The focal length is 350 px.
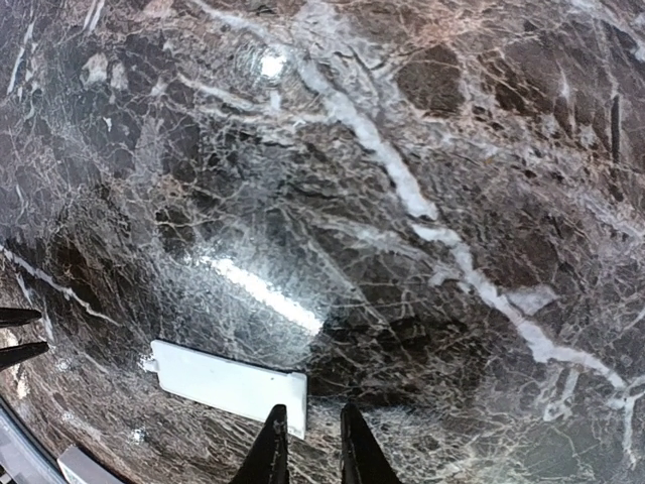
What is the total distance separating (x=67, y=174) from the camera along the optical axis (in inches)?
4.40

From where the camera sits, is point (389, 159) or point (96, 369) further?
point (96, 369)

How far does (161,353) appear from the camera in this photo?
0.117 metres

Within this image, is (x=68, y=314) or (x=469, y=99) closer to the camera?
(x=469, y=99)

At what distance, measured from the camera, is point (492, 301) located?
0.261 feet

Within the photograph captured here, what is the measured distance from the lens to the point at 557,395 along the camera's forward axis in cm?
8.0

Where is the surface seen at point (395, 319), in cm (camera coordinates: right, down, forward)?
(2.2, 2.0, 8.8)

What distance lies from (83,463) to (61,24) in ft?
0.857

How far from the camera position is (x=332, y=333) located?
0.095 m

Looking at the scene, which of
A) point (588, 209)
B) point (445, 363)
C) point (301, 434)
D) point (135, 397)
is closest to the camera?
point (588, 209)

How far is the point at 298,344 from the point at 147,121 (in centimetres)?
8.3

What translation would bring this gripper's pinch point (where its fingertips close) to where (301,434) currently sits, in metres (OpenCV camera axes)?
(-0.004, 0.015, 0.015)

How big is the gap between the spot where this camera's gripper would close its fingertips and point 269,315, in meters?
0.034

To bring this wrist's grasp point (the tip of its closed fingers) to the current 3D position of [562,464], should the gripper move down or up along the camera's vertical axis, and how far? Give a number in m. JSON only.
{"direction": "down", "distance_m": 0.028}

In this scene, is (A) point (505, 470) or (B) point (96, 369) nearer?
(A) point (505, 470)

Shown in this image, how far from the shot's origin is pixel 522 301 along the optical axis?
77 mm

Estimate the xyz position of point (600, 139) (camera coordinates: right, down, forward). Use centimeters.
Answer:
(7.0, -2.5, 6.1)

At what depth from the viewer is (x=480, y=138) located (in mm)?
71

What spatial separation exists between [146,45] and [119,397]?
0.502ft

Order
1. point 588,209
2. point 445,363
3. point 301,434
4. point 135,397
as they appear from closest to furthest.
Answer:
point 588,209, point 445,363, point 301,434, point 135,397

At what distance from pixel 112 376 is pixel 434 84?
0.560 feet

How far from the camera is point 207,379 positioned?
0.373 ft

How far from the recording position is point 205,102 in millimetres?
88

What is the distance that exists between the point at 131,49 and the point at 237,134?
0.171 feet

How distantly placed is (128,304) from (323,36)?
0.367ft

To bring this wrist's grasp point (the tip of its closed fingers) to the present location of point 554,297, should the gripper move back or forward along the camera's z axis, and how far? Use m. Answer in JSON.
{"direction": "back", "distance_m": 0.019}

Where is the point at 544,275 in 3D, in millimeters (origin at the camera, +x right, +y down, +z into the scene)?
(59, 8, 74)
